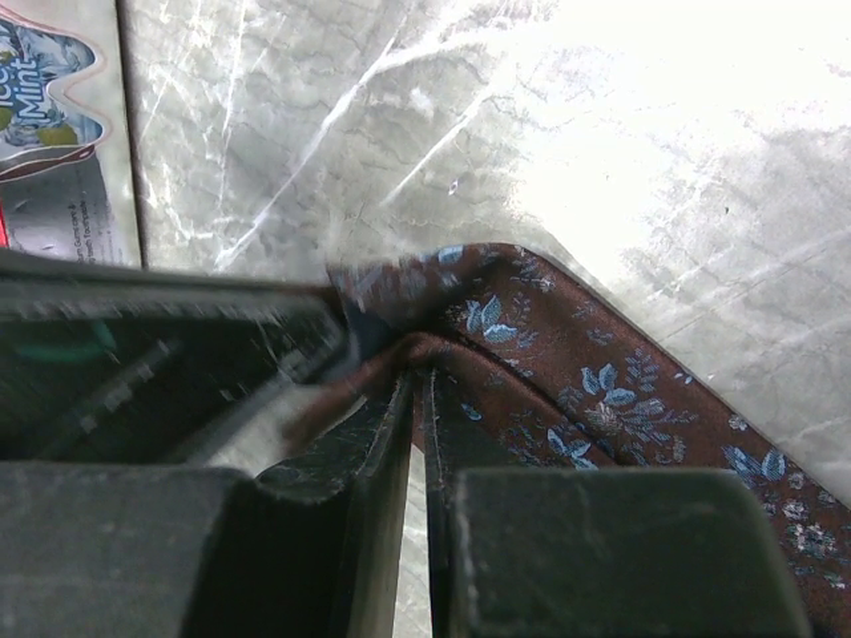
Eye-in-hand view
the fabric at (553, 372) lateral position vs fingertips: Right by 35 millimeters
